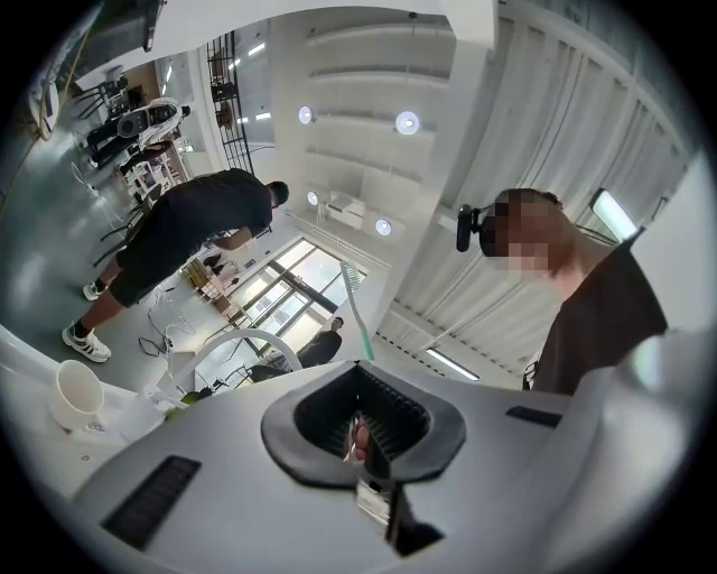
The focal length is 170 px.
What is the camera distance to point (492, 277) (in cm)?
162.9

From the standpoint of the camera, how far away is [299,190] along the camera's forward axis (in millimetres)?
6754

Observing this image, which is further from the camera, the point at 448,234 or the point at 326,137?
the point at 326,137

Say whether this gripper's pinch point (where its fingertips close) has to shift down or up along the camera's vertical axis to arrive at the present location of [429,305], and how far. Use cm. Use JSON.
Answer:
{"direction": "down", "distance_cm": 33.7}

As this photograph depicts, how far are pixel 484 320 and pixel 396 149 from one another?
4.776 meters

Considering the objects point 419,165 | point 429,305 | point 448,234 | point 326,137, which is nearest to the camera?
point 448,234

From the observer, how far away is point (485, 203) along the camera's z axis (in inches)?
48.72

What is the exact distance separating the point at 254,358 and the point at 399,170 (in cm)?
682.5

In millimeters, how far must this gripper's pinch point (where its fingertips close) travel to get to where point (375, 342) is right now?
4657

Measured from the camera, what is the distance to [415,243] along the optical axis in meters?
1.736

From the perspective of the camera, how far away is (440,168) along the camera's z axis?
110.1 centimetres

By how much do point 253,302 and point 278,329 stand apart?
1411mm

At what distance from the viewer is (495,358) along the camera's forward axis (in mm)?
2330

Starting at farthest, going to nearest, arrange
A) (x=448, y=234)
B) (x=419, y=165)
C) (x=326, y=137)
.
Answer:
(x=326, y=137) → (x=419, y=165) → (x=448, y=234)

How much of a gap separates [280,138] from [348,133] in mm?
2639

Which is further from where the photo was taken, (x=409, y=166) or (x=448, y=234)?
(x=409, y=166)

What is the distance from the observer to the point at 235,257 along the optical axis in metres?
5.674

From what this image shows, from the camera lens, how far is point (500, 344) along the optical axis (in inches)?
83.46

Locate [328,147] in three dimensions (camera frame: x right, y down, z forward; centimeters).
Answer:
(-97.0, -476.3, 506.6)

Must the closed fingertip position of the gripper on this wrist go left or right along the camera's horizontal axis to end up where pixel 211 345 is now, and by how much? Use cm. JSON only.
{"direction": "left", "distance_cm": 25.1}

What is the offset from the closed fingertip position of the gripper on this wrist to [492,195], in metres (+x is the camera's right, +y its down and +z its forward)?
(1.191, -0.808, 1.049)

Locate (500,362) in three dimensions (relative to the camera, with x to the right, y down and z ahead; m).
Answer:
(2.583, 1.465, 2.320)

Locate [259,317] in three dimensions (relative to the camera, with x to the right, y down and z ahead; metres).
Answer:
(-3.088, 1.173, 4.917)

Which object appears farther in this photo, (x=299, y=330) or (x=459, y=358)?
(x=299, y=330)

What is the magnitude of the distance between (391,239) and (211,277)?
5849mm

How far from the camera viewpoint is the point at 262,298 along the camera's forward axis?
17.512ft

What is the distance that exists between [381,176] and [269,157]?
4.169 metres
